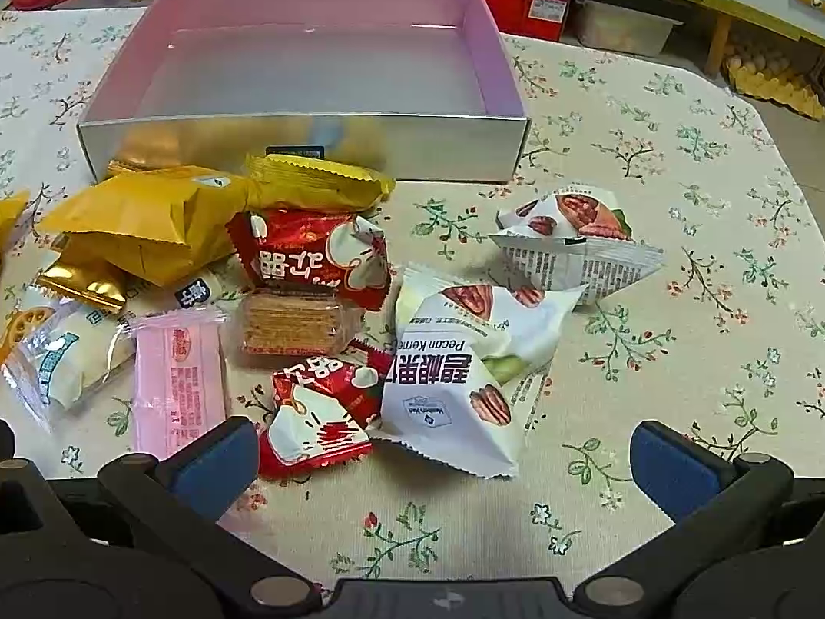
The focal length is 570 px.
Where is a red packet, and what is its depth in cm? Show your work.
Pixel: (296, 248)
Edges: (227, 231), (389, 269)
Apparent size = √((389 - 227)² + (269 - 231)²) = 166 px
Real size ≈ 7.1 cm
Distance from the camera = focal length · real size / apparent size = 570 · 7.1 / 166 = 24.4 cm
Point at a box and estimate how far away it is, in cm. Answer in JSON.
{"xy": [391, 75], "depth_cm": 38.2}
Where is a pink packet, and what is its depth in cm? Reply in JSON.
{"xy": [177, 397], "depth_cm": 19.0}
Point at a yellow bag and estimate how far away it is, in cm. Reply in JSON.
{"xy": [156, 224], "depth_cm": 18.9}
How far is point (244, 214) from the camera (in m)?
0.224
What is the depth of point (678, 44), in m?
1.178
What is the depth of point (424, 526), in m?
0.203
